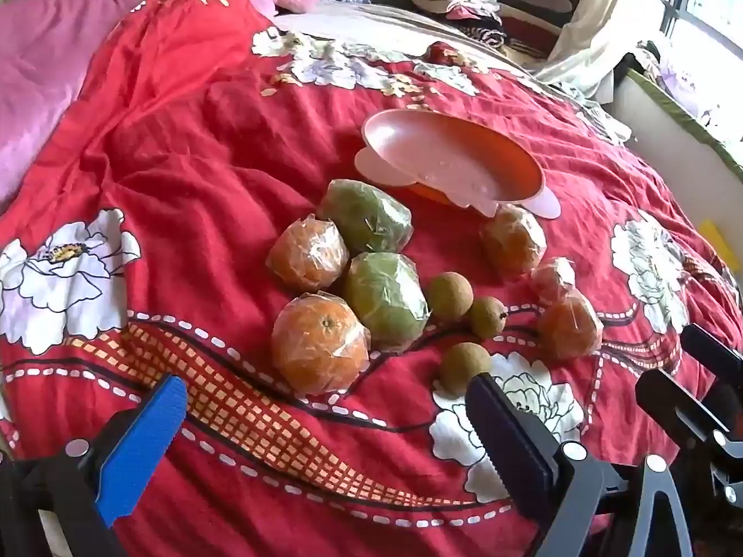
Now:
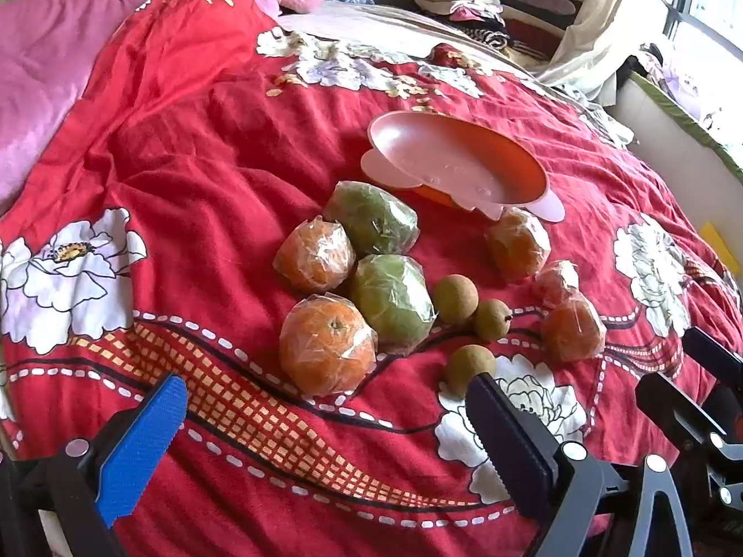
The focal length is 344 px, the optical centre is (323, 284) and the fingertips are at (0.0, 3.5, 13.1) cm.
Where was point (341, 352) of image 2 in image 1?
[333, 350]
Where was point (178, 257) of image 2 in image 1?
[172, 256]
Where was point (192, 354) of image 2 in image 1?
[185, 354]
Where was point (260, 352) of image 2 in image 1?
[253, 351]
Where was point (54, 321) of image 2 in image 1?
[49, 322]
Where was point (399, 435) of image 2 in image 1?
[393, 434]
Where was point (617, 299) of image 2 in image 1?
[615, 295]
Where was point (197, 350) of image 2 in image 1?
[190, 350]
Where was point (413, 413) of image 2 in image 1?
[407, 411]
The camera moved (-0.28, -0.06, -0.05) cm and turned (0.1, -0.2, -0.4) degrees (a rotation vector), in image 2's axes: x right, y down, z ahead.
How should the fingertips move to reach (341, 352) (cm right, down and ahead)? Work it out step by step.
Same point in image 1: (333, 350)
Lens distortion: small
Without the rotation = (333, 350) rotated by (-0.1, 0.2, 0.4) degrees = (334, 351)
Parallax in x = 334 − 341 = -7 px, too small to triangulate
Depth by eye ≈ 12.9 cm
Right of the camera = (x − centre x) × depth / focal length = (341 − 323) × 12.9 / 344 = 0.7 cm
Down from the camera = (y − centre y) × depth / focal length = (352 − 284) × 12.9 / 344 = 2.6 cm
Offset = (right, down, depth) − fingertips = (0.7, 2.6, 12.9) − (0.0, 3.5, 13.1) = (0.7, -0.9, -0.2) cm
Would the fingertips close on that exact spot? yes
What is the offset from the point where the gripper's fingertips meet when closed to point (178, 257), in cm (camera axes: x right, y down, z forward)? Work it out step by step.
Same point in image 1: (172, 256)
Lens distortion: small
Without the rotation = (172, 256) rotated by (-0.1, 0.2, 0.4) degrees = (174, 256)
Parallax in x = 174 − 178 = -4 px, too small to triangulate
Depth by eye ≈ 17.2 cm
Right of the camera ≈ -7.8 cm
Down from the camera ≈ -1.5 cm
Offset = (right, down, depth) − fingertips = (-7.8, -1.5, 17.2) − (0.0, 3.5, 13.1) = (-7.8, -5.0, 4.1) cm
Would the fingertips close on that exact spot? no
